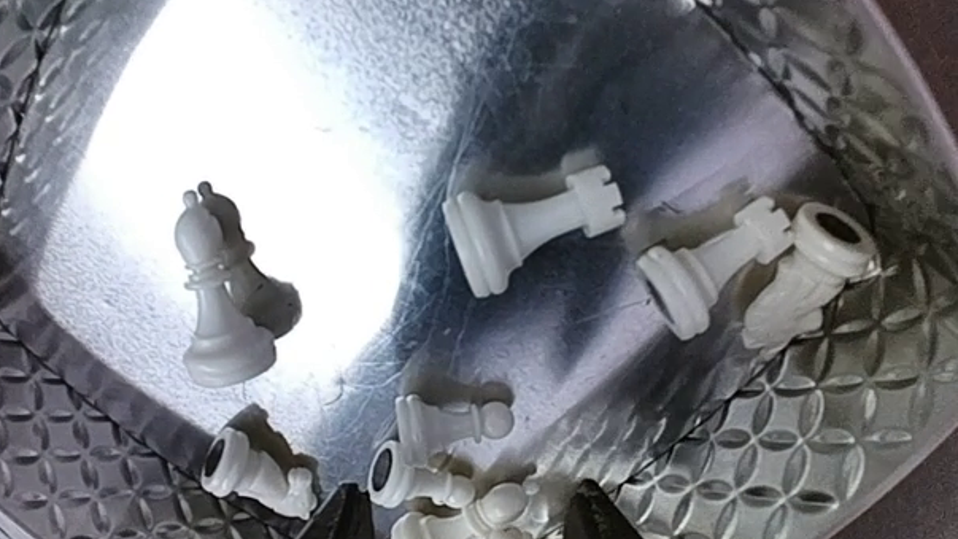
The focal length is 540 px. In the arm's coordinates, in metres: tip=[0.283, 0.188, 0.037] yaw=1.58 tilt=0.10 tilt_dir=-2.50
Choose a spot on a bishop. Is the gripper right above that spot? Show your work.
Bishop: pixel (212, 286)
Where the gripper would land: (471, 444)
Offset right in the picture: about -0.050 m
Offset up in the picture: about 0.039 m
Picture right, in the arm's axes = (cos(yaw), sin(yaw)) = (cos(1.58), sin(1.58)) = (-0.009, 1.000)
Picture up, in the arm's axes = (-sin(yaw), cos(yaw)) = (-1.000, -0.009)
Move = offset right * picture right + offset up * picture up = -0.050 * (-0.009, 1.000) + 0.039 * (-1.000, -0.009) = (-0.039, -0.050) m
Target = tip + move = (0.283, 0.188) + (-0.039, -0.050) = (0.244, 0.138) m
Length of the move = sqrt((-0.039)^2 + (-0.050)^2) = 0.063 m
Lined up (within 0.02 m)? 0.063 >= 0.02, so no
